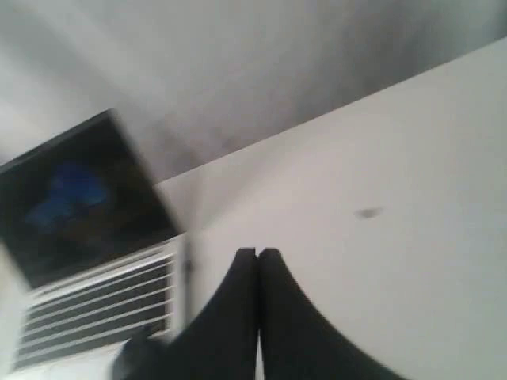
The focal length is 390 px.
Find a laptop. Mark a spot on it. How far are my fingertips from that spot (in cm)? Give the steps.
Where the fingertips would meet: at (257, 276), depth ~ 12.0 cm
Laptop: at (89, 233), depth ~ 54.2 cm
Forward = object depth - fingertip depth = 54.2 - 12.0 = 42.2 cm
Right of the fingertips ~ -22.6 cm
Down from the fingertips ~ 5.1 cm
Total distance = sqrt(forward**2 + right**2 + down**2) = sqrt(42.2**2 + (-22.6)**2 + 5.1**2) = 48.1 cm
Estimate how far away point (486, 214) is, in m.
0.379
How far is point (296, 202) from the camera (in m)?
0.504
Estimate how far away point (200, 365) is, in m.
0.062
